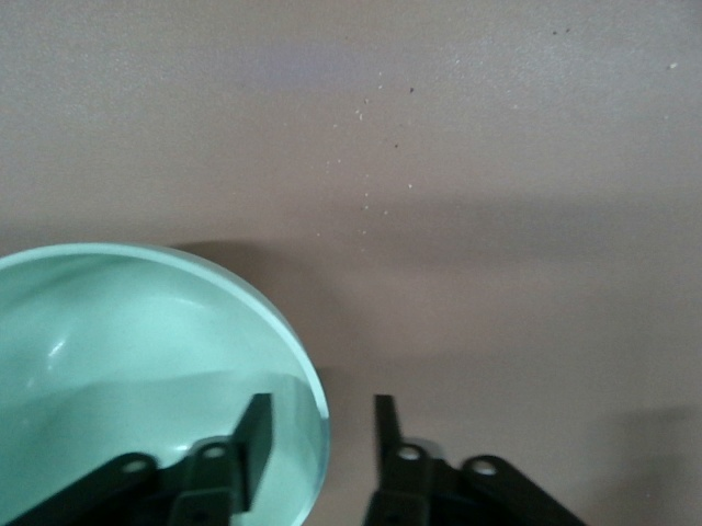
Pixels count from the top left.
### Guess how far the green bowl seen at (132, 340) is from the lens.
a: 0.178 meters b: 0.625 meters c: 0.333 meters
a

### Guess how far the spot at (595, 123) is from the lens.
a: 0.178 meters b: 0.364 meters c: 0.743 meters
a

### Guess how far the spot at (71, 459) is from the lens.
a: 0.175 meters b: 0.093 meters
a

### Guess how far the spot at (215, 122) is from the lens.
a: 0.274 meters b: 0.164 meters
b

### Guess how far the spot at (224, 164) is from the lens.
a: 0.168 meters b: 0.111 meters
a

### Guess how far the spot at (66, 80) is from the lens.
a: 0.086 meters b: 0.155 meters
b

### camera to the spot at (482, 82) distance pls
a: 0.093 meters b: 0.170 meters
b

